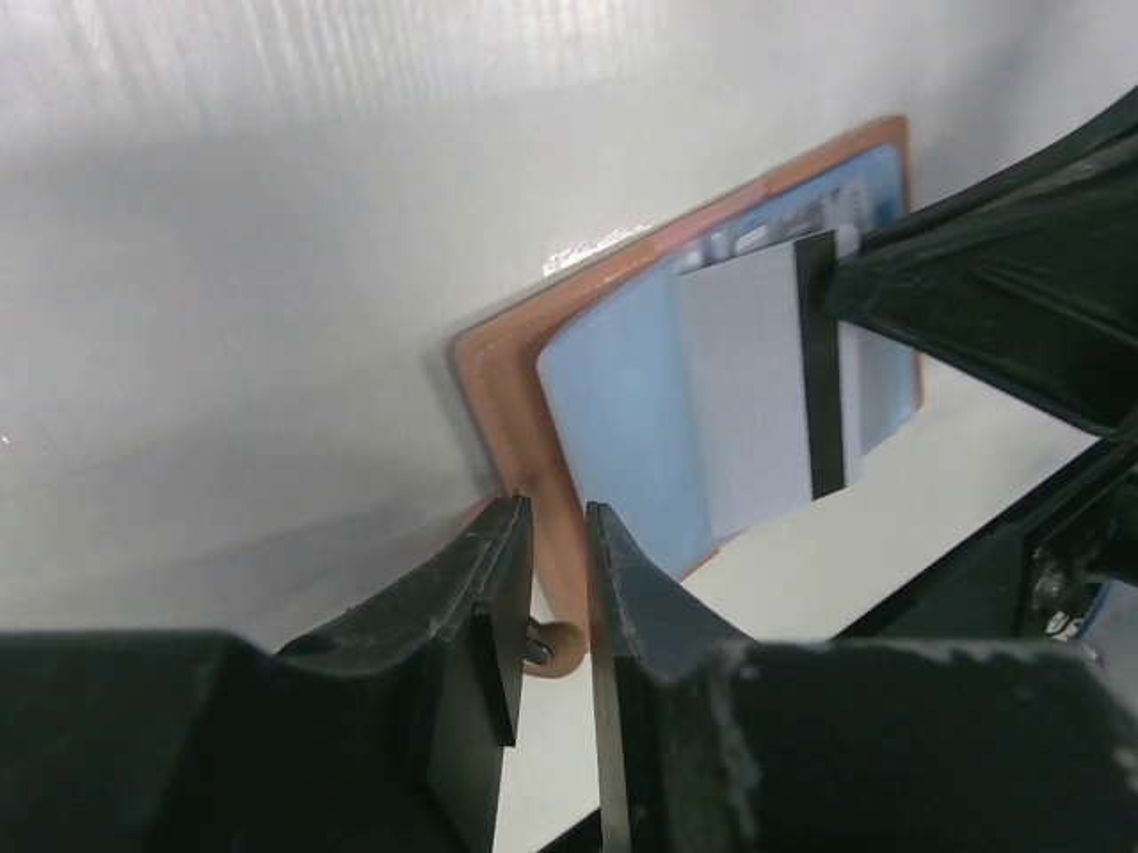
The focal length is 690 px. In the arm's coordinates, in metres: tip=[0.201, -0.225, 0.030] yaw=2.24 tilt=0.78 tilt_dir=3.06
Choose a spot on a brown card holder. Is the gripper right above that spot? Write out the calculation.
Brown card holder: pixel (495, 354)
Where the gripper would land: (501, 470)
Error right in the picture ≈ 0.000 m
Error up in the picture ≈ 0.028 m
Picture right, in the arm's axes = (cos(yaw), sin(yaw)) = (cos(2.24), sin(2.24)) = (-0.620, 0.784)
Picture up, in the arm's axes = (-sin(yaw), cos(yaw)) = (-0.784, -0.620)
Move = error right × picture right + error up × picture up = 0.000 × (-0.620, 0.784) + 0.028 × (-0.784, -0.620) = (-0.022, -0.017) m
Goal = tip + move = (0.201, -0.225) + (-0.022, -0.017) = (0.179, -0.242) m
Distance to move = √((-0.022)² + (-0.017)²) = 0.028 m
Lined up (within 0.02 m)? 0.028 ≥ 0.02, so no
